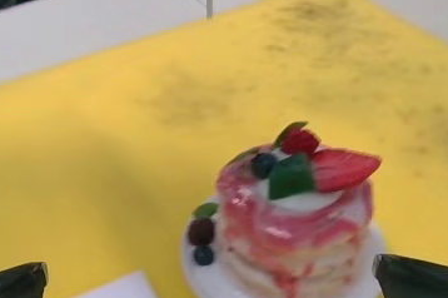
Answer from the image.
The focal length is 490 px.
Input: Any idea how wide the cake at 287,232 is? Reply in plain English.
Output: The physical width of the cake at 287,232 comes out to 86 mm.
Input: Give the depth of the cake at 287,232 relative to the camera. Reply in plain English.
Output: The cake at 287,232 lies at roughly 232 mm from the camera.
